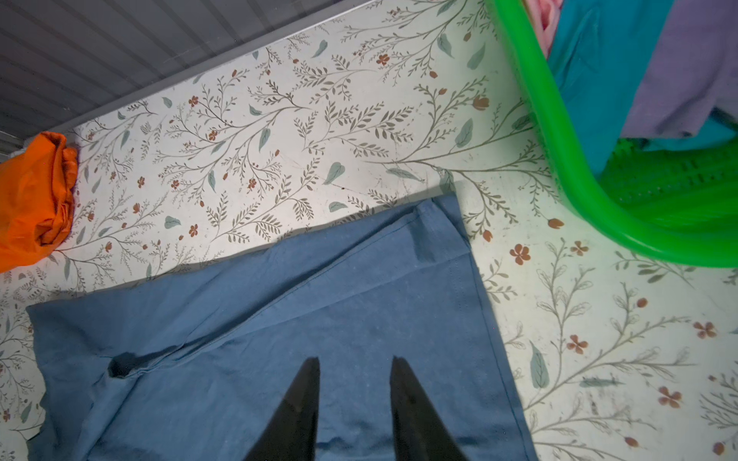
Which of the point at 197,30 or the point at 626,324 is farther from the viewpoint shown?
the point at 197,30

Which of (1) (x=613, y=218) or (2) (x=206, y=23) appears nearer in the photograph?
(1) (x=613, y=218)

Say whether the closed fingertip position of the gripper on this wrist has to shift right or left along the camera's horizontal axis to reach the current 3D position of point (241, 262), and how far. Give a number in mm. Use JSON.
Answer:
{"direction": "left", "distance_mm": 143}

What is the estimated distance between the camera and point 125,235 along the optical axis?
0.40m

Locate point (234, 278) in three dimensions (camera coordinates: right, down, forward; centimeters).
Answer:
(-15.3, 6.3, 32.5)

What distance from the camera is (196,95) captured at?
0.40 metres

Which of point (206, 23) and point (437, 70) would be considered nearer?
point (437, 70)

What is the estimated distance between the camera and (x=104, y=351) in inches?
14.69

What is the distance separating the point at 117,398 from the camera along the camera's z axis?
336 mm

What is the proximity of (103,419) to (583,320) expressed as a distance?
21.77 inches

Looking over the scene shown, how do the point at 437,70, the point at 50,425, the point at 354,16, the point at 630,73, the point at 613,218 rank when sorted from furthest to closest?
1. the point at 50,425
2. the point at 354,16
3. the point at 437,70
4. the point at 630,73
5. the point at 613,218

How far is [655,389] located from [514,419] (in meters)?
0.10

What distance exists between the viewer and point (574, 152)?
0.510 feet

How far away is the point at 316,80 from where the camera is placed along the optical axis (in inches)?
13.36

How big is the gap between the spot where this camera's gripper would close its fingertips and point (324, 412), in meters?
0.22

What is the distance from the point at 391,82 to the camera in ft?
1.00

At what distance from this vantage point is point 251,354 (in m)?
0.30

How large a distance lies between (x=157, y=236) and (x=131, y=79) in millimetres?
292

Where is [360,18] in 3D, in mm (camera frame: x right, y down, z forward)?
(6, -250, 335)

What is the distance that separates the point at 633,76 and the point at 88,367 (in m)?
0.69

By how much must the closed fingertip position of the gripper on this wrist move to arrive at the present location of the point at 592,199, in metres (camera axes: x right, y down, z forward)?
(0.136, -0.064, 0.053)

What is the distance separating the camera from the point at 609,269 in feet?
0.71

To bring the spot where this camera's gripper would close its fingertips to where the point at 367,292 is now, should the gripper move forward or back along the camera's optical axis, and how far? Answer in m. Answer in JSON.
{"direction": "forward", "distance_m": 0.181}

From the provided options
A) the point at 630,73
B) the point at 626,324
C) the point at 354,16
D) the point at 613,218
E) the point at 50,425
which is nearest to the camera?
the point at 613,218

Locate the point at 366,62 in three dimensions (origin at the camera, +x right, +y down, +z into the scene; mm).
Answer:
(12, -188, 322)

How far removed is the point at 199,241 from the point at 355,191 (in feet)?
0.75

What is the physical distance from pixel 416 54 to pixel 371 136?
10.4 centimetres
